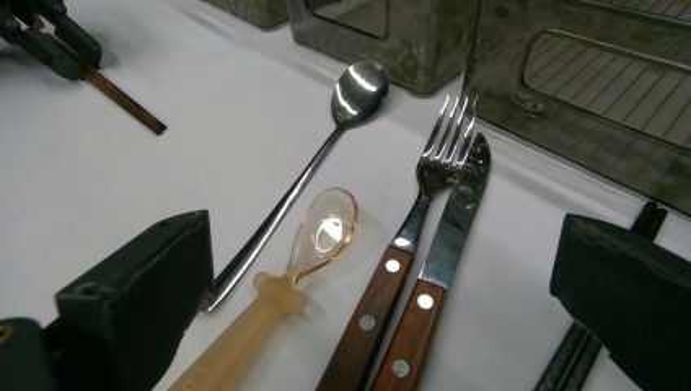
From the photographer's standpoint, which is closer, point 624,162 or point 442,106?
point 624,162

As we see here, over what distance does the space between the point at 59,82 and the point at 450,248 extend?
357 millimetres

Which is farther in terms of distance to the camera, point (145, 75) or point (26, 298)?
point (145, 75)

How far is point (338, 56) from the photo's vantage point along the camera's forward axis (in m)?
0.277

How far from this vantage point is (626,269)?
6.6cm

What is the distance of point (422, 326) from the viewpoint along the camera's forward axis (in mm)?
132

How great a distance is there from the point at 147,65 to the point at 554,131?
0.323 m

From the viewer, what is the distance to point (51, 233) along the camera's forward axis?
192mm

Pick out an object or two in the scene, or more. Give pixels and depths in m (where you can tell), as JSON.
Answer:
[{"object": "wood-handled knife", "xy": [457, 215], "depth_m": 0.169}, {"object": "wood-handled fork", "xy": [432, 175], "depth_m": 0.188}, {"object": "clear amber plastic spoon", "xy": [321, 237]}]

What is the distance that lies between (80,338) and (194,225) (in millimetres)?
29

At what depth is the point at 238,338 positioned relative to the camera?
0.133 m

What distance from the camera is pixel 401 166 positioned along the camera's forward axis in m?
0.199

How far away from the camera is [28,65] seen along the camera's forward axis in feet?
1.106

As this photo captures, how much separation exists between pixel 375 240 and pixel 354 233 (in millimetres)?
11

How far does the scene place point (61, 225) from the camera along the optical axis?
0.195 m

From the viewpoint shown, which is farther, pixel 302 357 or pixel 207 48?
pixel 207 48

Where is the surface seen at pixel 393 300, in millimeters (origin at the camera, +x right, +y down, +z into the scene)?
(19, 42, 142)

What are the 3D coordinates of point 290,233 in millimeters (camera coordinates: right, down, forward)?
(-27, 19, 177)
